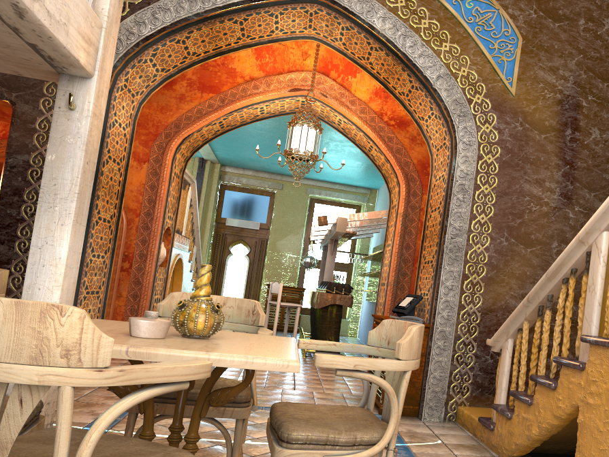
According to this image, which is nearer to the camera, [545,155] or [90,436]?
[90,436]

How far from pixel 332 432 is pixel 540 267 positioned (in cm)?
457

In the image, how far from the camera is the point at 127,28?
6354 mm

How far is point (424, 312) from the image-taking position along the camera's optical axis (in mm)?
6635

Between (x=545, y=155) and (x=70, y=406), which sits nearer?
(x=70, y=406)

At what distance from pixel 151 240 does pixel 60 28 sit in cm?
594

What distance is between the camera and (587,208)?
6.41 metres

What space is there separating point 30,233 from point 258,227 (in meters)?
11.2

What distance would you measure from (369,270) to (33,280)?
13.0 m

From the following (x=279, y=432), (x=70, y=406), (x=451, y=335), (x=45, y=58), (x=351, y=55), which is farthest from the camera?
(x=351, y=55)

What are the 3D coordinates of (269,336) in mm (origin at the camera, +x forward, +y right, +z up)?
(3213, -175, -586)

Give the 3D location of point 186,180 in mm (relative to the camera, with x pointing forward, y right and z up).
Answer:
(11457, -2108, 849)

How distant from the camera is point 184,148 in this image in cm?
1005

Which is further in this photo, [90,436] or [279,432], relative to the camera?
[279,432]

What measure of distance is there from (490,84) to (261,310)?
4166 millimetres

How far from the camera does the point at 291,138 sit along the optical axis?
858 centimetres

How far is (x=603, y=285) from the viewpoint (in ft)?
12.0

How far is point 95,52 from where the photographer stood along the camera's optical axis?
4184 millimetres

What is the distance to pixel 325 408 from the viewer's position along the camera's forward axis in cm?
304

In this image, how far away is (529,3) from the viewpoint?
21.7 ft

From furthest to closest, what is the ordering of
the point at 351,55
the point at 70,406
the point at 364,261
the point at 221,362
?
the point at 364,261 → the point at 351,55 → the point at 221,362 → the point at 70,406

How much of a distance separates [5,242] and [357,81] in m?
5.51

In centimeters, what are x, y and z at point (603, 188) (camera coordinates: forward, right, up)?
(644, 352, 50)
